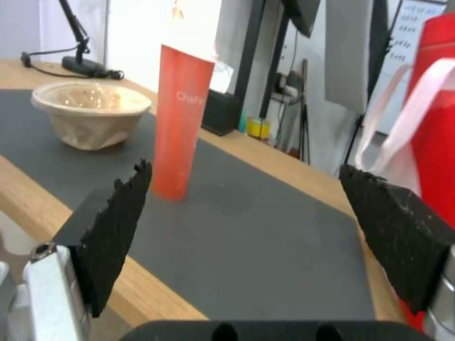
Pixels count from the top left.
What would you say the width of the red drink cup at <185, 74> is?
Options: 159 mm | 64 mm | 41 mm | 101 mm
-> 64 mm
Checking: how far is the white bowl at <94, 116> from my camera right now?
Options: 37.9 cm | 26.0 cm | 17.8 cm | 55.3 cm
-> 37.9 cm
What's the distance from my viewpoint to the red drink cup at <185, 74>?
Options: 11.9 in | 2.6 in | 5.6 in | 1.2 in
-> 11.9 in
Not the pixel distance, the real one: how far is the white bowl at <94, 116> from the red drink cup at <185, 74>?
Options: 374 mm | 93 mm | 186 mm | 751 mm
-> 186 mm
